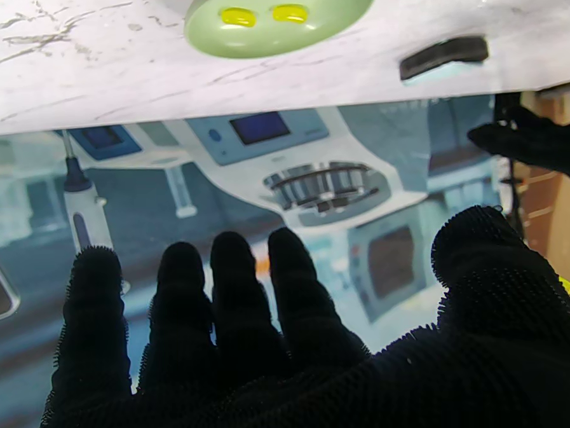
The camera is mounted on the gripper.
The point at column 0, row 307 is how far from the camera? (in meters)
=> Around 0.477 m
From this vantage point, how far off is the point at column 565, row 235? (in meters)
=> Around 1.485 m
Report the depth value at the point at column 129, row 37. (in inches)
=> Around 8.0 in
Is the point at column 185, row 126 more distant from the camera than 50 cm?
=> Yes
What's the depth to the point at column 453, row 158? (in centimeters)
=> Around 107.2 cm
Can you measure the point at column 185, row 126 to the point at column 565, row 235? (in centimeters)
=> Around 159.6 cm
